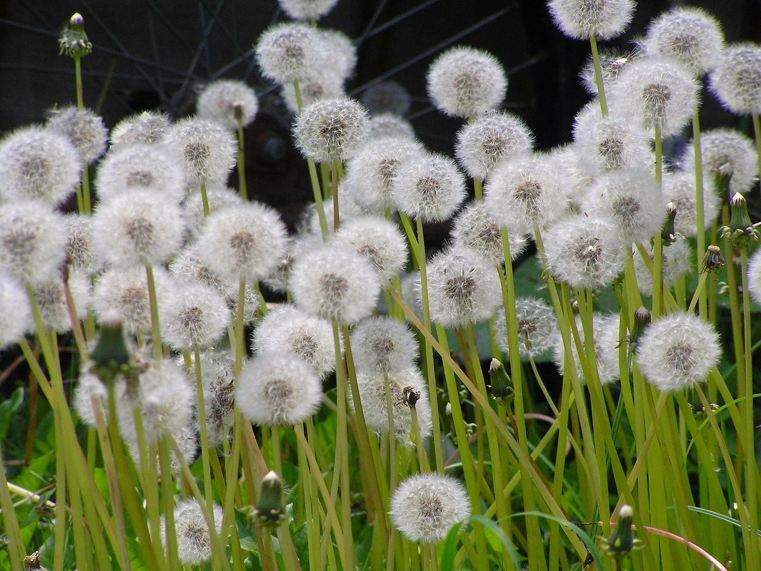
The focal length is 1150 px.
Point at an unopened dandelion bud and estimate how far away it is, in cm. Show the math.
Location: (270, 502)
Endpoints: (267, 527), (273, 471)
Size in the image = √((273 − 267)² + (527 − 471)²) = 56 px
Real size ≈ 2.6 cm
Depth = focal length × real size ÷ size in the image = 1150 × 2.6 ÷ 56 = 53.4 cm
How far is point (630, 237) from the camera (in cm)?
62.8
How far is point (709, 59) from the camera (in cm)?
74.2
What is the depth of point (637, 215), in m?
0.620
